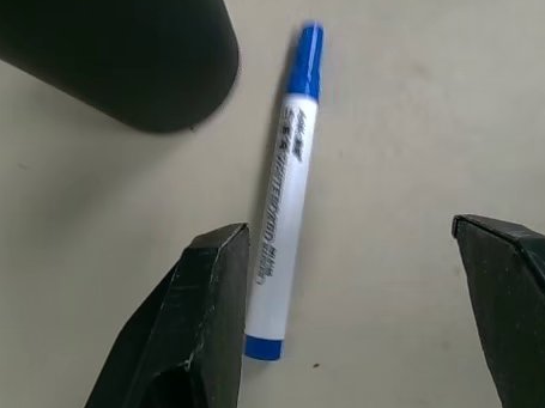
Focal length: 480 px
Question: Estimate the camera's range to the blue-capped marker near column 286, row 187. Use centimetres. Roughly is fine. Just the number.
Answer: 17

Question: Estimate the camera's range to the spot at pixel column 415, row 152. Use centimetres. Roughly is fine. Just the number.
Answer: 17

Question: Estimate the camera's range to the spot at pixel column 215, row 272. Use centimetres. Roughly is fine. Just the number.
Answer: 8

Question: Estimate the camera's range to the spot at pixel column 412, row 81. Use centimetres. Roughly is fine. Just the number.
Answer: 18

Question: Estimate the camera's range to the spot at pixel column 207, row 348. Use centimetres. Roughly is fine. Just the number.
Answer: 7

Question: Estimate the camera's range to the spot at pixel column 238, row 352. Use centimetres. Roughly is fine. Just the number.
Answer: 9

Question: What depth would a depth sensor at the camera report for the spot at pixel column 534, row 26 in centimetres? Roughly is fine. Just the number.
Answer: 17

